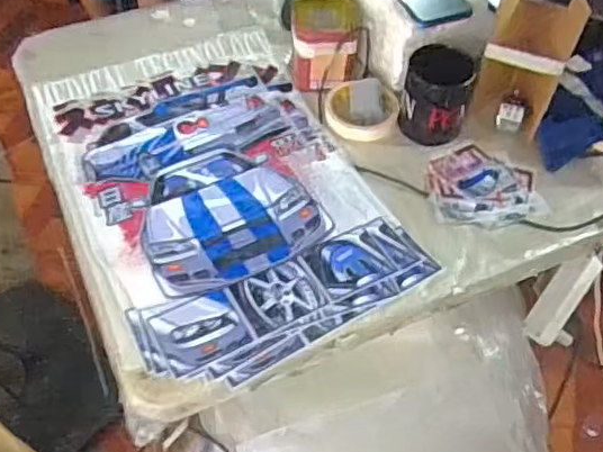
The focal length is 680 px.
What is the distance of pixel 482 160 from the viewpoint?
0.886 m

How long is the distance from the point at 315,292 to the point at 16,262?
1.365 meters

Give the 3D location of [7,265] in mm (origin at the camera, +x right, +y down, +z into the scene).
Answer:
(-783, 106, 1824)

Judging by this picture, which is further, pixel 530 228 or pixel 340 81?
pixel 340 81

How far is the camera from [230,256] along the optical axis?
76.1 centimetres

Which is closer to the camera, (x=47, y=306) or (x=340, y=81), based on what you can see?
(x=340, y=81)

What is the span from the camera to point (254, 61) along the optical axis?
3.205 feet

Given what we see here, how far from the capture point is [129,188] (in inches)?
32.28

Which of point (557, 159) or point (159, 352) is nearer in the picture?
point (159, 352)

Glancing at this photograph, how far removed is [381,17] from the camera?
0.905m

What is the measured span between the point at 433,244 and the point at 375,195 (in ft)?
0.325

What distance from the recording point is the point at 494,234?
0.792 meters

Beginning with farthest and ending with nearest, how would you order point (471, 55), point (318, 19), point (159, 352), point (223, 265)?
point (318, 19)
point (471, 55)
point (223, 265)
point (159, 352)

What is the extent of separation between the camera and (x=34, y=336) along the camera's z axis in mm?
1600

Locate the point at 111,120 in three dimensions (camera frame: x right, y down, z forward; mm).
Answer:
(-247, -137, 891)

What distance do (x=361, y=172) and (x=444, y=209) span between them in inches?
4.49

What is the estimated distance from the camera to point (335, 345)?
0.705m

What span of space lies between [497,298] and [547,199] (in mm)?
256

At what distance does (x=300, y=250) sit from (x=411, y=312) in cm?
14.1

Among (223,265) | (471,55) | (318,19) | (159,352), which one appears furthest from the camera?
(318,19)

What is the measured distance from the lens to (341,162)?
0.867m

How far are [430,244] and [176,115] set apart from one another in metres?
0.376

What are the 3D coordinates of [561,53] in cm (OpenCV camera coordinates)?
(30.4, -20.2, 79.1)
